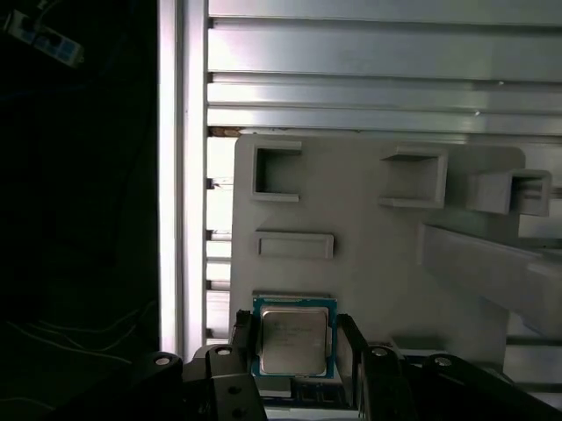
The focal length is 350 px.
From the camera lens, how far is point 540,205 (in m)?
0.225

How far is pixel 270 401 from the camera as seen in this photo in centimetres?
24.8

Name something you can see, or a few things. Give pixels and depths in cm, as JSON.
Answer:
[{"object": "cpu", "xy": [294, 340], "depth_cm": 15.5}, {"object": "grey fixture plate", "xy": [369, 264], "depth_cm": 26.5}]

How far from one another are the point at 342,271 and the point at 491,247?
115 millimetres

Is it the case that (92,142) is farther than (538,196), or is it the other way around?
(92,142)

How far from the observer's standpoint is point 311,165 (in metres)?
0.260

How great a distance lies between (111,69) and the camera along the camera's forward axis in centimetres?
106.5

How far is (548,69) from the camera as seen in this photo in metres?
0.257

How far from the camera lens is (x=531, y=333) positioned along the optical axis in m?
0.276

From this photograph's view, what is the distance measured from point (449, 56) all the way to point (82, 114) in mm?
1125

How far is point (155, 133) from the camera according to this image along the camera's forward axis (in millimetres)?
1088

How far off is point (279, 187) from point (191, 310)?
12.1cm

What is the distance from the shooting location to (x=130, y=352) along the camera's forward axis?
116.2cm

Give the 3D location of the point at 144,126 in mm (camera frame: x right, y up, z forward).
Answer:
(-422, 284, 1084)

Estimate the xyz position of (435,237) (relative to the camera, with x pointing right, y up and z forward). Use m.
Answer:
(0.108, -0.014, 0.240)

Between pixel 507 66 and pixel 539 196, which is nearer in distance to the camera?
pixel 539 196

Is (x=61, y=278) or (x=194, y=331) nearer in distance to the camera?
(x=194, y=331)

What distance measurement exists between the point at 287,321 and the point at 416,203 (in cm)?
12.2
